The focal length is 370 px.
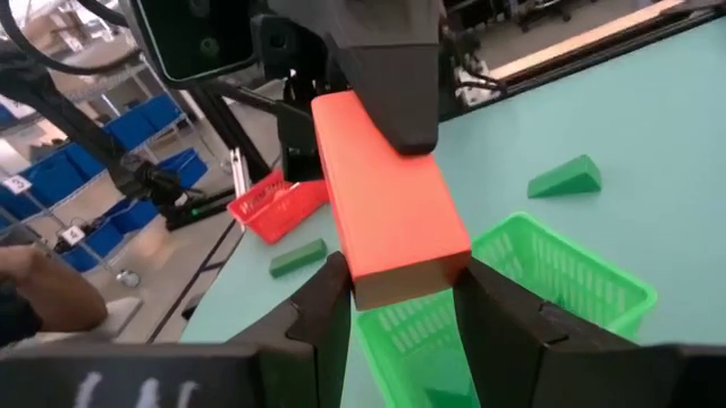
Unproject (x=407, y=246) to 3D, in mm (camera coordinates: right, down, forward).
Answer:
(12, 11, 99)

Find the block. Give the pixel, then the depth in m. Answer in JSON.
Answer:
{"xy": [386, 215], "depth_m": 0.103}

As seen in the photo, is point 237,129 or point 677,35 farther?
point 237,129

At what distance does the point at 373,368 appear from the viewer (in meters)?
0.217

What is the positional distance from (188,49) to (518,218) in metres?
0.231

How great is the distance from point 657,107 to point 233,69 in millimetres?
427

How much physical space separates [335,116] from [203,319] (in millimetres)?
427

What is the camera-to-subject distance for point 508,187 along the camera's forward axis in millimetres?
392

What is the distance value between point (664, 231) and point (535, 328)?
28.4 cm

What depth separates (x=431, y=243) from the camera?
0.325ft

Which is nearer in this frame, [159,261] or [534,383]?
[534,383]

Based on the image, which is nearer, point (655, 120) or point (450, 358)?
point (450, 358)

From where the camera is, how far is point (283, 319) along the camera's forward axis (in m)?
0.065

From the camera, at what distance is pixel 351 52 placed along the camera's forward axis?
113 millimetres

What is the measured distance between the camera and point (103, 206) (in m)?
2.978

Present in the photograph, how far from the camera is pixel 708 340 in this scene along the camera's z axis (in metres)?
0.206

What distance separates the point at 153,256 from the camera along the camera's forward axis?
3.026 metres

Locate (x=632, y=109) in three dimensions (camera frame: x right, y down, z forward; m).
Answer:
(0.294, -0.106, 0.398)
